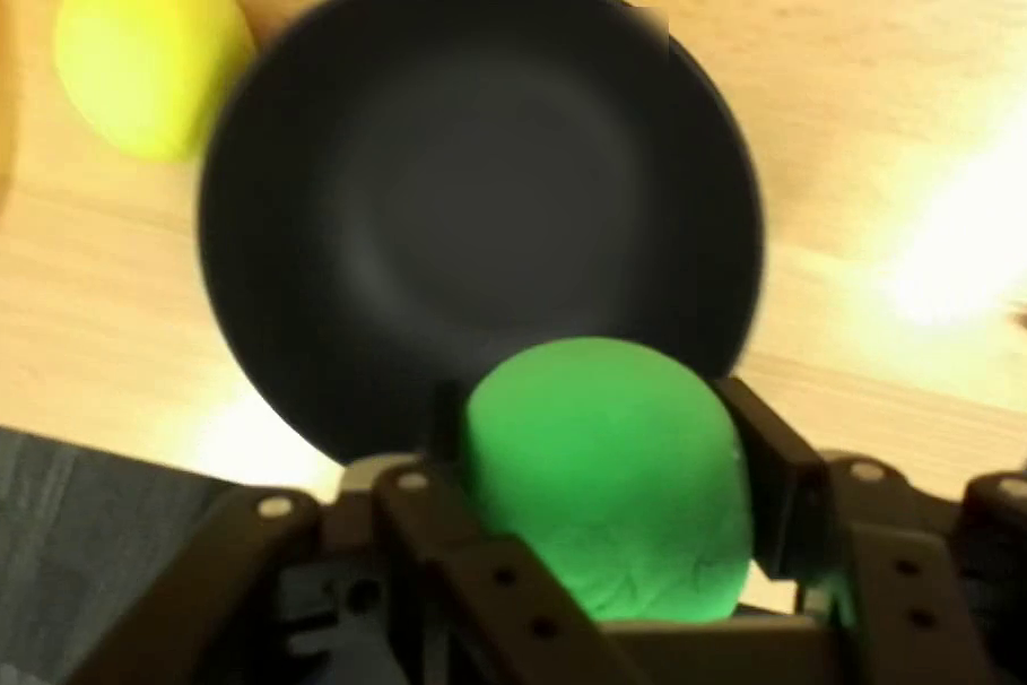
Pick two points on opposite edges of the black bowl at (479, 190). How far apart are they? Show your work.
Real span ~ 17.5 cm
Edges: (202, 263), (740, 137)
Span in pixels = sqrt((740 - 202)**2 + (263 - 137)**2) = 553 px
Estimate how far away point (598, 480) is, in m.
0.131
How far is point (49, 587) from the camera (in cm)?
154.6
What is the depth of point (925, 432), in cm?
32.6
